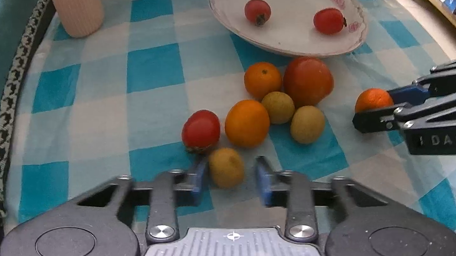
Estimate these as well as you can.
To bring the large tomato at column 308, row 81 to the middle of the view, should the image content be dragged left or right? left
To have a horizontal scan of the image reach the large tomato at column 308, row 81 before the small yellow-brown fruit at column 226, row 167, should it begin at the left or right edge? right
